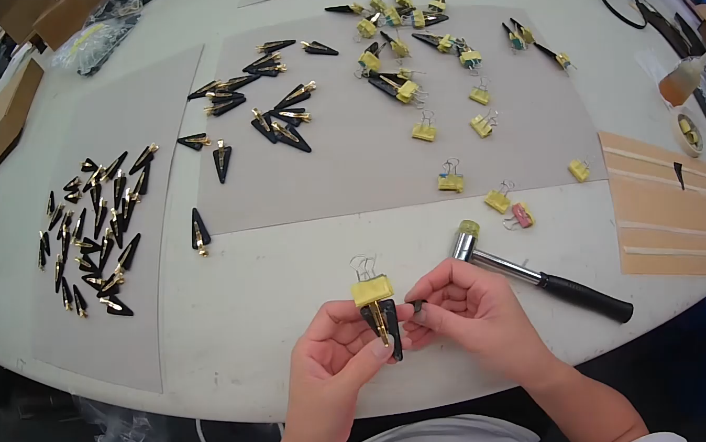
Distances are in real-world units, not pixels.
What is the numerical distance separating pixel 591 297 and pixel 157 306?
0.50 m

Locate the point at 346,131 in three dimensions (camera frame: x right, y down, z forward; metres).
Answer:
(-0.009, -0.107, 0.377)

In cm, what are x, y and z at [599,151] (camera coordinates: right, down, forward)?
(33.7, -9.7, 34.2)

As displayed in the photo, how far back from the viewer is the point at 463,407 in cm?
37.7

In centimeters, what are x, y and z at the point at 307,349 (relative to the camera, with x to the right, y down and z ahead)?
(-3.5, 9.7, 23.1)

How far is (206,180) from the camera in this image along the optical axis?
0.37 metres

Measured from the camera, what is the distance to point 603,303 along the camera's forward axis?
0.887 ft

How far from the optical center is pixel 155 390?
0.953 ft

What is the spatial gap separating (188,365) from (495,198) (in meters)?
0.39

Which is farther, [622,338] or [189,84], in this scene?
[189,84]

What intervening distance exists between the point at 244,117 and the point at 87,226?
0.30 m

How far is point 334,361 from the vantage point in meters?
0.25

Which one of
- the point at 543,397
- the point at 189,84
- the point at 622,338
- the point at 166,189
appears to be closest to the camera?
the point at 543,397

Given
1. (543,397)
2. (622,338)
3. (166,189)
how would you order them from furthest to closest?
(166,189) > (622,338) > (543,397)

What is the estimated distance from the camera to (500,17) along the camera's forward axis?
43.6cm

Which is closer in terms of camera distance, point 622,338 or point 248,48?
point 622,338

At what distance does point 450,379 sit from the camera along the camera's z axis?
10.82 inches

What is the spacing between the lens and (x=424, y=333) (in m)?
0.26

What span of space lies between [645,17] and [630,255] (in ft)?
2.37

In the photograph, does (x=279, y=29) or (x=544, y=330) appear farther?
(x=279, y=29)

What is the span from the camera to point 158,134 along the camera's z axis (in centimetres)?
41.3

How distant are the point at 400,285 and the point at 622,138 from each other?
1.320 ft

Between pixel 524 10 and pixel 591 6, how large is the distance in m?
0.23
